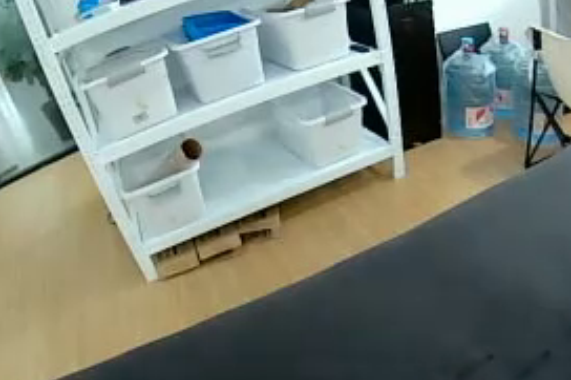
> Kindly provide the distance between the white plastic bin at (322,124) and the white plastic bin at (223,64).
It comes to 44.4 centimetres.
